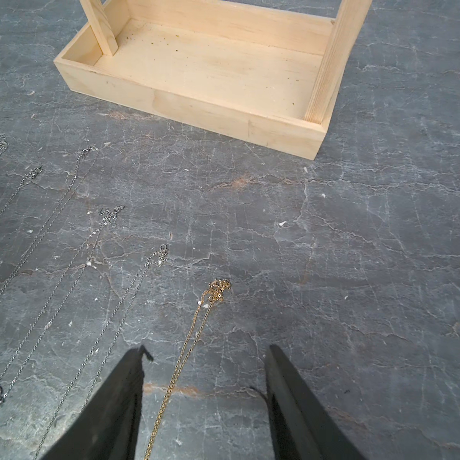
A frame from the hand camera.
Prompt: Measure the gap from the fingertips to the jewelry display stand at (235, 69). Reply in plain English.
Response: Close to 31.9 centimeters.

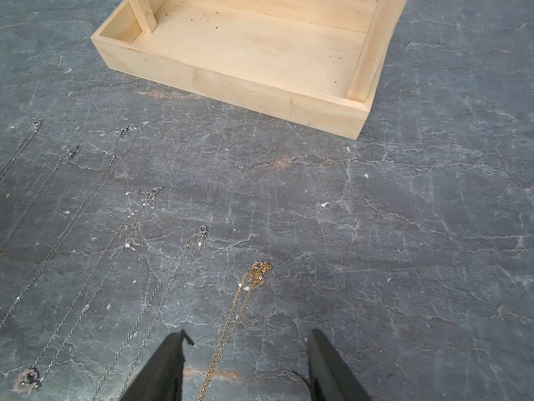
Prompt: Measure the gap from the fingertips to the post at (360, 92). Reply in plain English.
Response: Close to 21.9 centimeters.

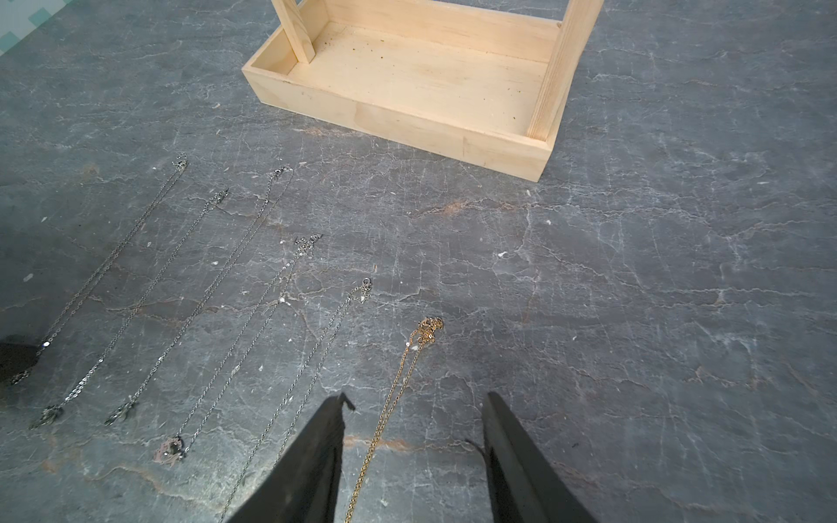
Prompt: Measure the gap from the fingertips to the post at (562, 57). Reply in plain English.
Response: Close to 21.2 centimeters.

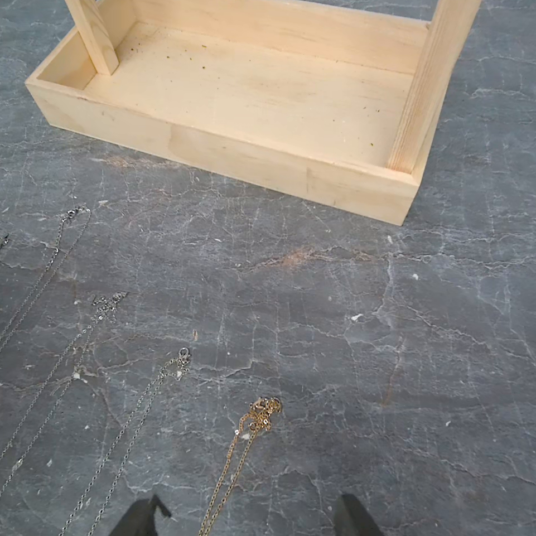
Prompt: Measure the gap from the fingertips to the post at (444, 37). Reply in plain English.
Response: Close to 21.5 centimeters.

